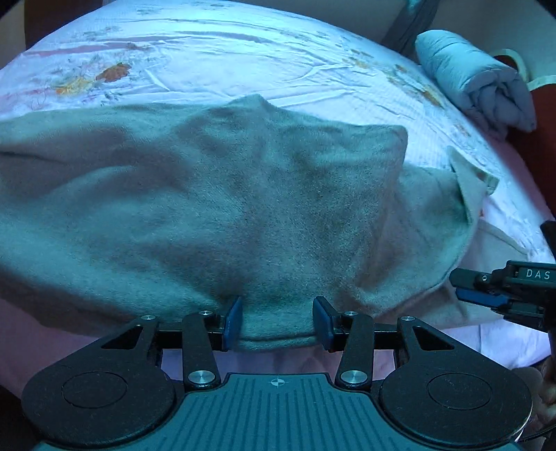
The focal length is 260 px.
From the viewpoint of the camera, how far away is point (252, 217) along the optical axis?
7.19 inches

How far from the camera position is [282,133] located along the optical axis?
238 millimetres

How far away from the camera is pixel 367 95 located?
43.8 centimetres

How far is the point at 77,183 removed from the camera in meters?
0.153

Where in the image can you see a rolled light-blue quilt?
(476,80)

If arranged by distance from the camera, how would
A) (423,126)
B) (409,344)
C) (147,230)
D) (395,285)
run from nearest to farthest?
1. (409,344)
2. (147,230)
3. (395,285)
4. (423,126)

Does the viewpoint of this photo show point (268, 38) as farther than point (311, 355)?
Yes

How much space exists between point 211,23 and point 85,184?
620 millimetres

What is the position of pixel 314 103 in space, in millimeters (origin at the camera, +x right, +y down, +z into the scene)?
(55, -202, 345)

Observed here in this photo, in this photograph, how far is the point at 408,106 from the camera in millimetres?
484

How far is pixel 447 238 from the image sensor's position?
0.772 ft

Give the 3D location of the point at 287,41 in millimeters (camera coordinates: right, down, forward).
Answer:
(24, -483, 498)

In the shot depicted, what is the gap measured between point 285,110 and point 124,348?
10.58 inches

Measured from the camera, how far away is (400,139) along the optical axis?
0.206m

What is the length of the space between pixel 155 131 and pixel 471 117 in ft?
3.745

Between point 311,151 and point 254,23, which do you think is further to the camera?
point 254,23

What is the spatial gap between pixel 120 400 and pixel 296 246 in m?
0.143

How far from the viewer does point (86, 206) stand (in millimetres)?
148

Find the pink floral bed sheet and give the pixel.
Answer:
(243, 66)
